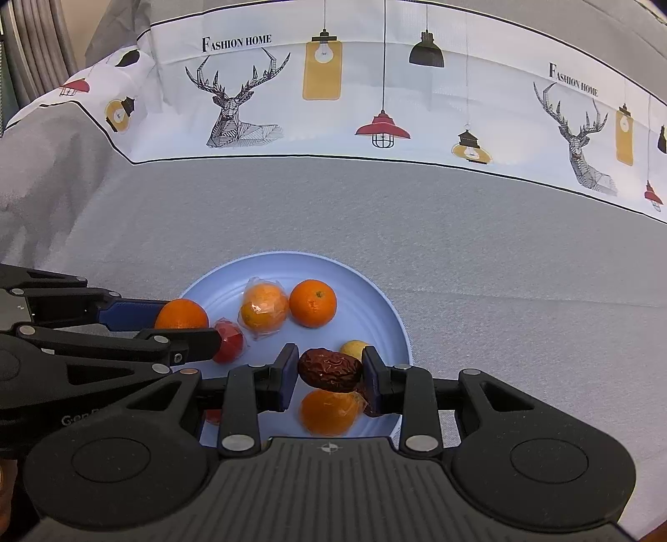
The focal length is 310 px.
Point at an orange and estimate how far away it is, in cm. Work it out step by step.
Pixel: (313, 303)
Opposite edges: (289, 303), (337, 303)
Size in the image = 337 - 289 = 48 px
Physical size ~ 3.7 cm
Depth = focal length * physical size / size in the image = 310 * 3.7 / 48 = 23.9 cm
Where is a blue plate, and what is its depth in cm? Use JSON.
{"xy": [367, 317], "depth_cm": 25.1}
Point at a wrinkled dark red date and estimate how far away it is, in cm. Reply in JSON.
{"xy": [325, 369], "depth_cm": 13.5}
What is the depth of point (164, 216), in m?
0.347
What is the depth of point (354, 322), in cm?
25.2
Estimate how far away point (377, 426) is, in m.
0.196
